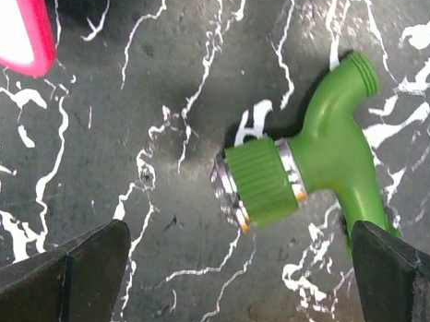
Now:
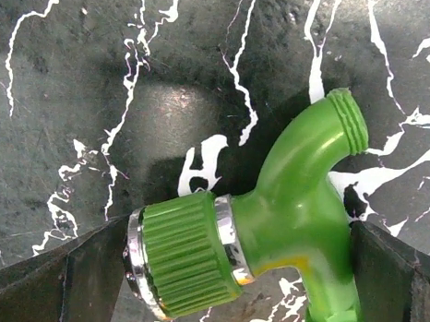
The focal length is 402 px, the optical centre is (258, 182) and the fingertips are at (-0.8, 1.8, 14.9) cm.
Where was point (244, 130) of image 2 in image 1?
[284, 96]
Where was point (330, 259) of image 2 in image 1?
[359, 177]
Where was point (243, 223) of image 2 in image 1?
[298, 152]
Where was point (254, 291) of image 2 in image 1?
[289, 234]
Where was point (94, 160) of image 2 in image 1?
[175, 121]
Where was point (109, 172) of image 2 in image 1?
[185, 131]
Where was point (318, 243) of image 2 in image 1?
[350, 166]
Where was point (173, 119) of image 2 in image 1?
[234, 89]
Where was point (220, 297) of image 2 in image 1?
[285, 208]
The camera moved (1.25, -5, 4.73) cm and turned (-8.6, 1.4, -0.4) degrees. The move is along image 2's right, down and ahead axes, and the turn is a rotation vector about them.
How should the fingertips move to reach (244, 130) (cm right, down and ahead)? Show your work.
Same point in image 1: (284, 96)
Lens distortion: small
Without the rotation = (284, 96) rotated by (8.6, -1.4, 0.4) degrees = (276, 31)
Shift in y = 31 - 130 = -99 px
Pixels from centre = 31 - 182 = -151 px
Depth = (focal length * move down - pixels from centre * move ahead) / shift = (402 * (-5) - (-151) * 4.73) / (-99) = (-2010 - (-714.23)) / (-99) = -1295.77 / (-99) = 13.1 cm
Right of the camera = (x - centre x) * depth / focal length = (244 - 258) * 13.1 / 402 = -0.5 cm
Down from the camera = (y - centre y) * depth / focal length = (130 - 182) * 13.1 / 402 = -1.7 cm
Offset = (right, down, depth) - fingertips = (-0.5, -1.7, 13.1) - (-0.8, 1.8, 14.9) = (0.3, -3.5, -1.8) cm
Would the fingertips close on that exact spot? no
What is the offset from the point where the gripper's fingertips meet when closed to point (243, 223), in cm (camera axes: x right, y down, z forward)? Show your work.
Same point in image 1: (298, 152)
Lens distortion: small
Without the rotation = (298, 152) rotated by (8.6, -1.4, 0.4) degrees = (289, 91)
Shift in y = 91 - 223 = -132 px
Pixels from centre = 91 - 182 = -91 px
Depth = (focal length * move down - pixels from centre * move ahead) / shift = (402 * (-5) - (-91) * 4.73) / (-132) = (-2010 - (-430.43)) / (-132) = -1579.57 / (-132) = 12.0 cm
Right of the camera = (x - centre x) * depth / focal length = (243 - 258) * 12.0 / 402 = -0.4 cm
Down from the camera = (y - centre y) * depth / focal length = (223 - 182) * 12.0 / 402 = 1.2 cm
Offset = (right, down, depth) - fingertips = (-0.4, 1.2, 12.0) - (-0.8, 1.8, 14.9) = (0.4, -0.6, -2.9) cm
Would the fingertips close on that exact spot? no
